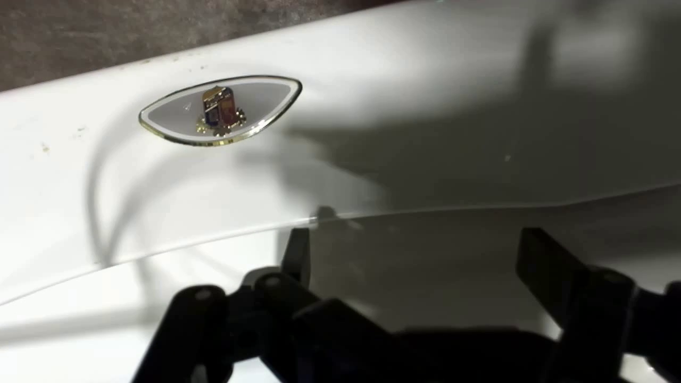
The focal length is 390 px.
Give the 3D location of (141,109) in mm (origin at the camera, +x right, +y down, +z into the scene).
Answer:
(-119, -49, 229)

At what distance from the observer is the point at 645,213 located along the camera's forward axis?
0.203m

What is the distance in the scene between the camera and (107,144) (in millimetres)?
229

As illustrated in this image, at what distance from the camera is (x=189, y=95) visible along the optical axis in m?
0.226

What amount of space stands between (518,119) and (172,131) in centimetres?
19.5

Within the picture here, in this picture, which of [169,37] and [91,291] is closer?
[91,291]

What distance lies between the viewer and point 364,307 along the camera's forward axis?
0.699 feet

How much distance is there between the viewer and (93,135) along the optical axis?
23.0cm

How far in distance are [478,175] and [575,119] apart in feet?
0.198

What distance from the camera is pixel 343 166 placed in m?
0.219

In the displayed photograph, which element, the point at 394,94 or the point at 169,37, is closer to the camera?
the point at 394,94

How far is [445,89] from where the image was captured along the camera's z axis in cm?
21.8

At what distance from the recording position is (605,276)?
0.116 meters

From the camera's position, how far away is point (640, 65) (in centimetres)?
21.1

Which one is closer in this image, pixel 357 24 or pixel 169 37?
pixel 357 24

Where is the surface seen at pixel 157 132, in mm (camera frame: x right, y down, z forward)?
(-107, -35, 225)

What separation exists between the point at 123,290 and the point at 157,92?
0.117 metres

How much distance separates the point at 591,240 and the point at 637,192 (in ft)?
0.114

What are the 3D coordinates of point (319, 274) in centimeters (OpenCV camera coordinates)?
(-1.3, 4.5, 21.6)

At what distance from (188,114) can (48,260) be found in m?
0.120

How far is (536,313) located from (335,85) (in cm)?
16.3
